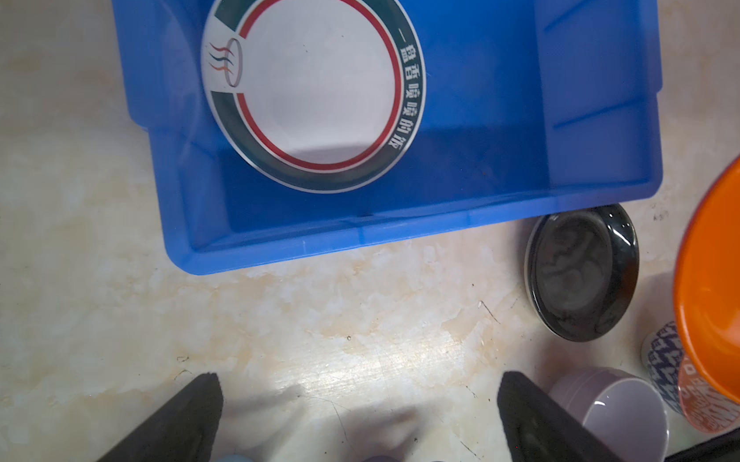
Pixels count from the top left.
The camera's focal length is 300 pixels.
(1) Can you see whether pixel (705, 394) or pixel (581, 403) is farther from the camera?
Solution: pixel (705, 394)
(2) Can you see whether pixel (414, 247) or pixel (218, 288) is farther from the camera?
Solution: pixel (414, 247)
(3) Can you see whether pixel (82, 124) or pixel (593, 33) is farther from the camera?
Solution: pixel (593, 33)
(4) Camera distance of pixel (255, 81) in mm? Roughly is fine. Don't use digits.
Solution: two hundred forty-two millimetres
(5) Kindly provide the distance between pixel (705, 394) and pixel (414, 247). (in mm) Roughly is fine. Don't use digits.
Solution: four hundred millimetres
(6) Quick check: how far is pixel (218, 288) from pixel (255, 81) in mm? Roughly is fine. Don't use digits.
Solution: one hundred sixty-eight millimetres
